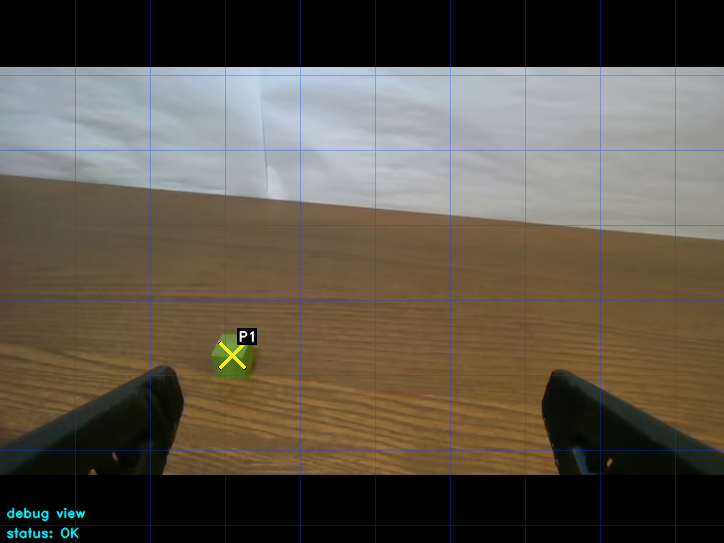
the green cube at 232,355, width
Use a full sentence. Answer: The real-world width of the green cube at 232,355 is close to 34mm.
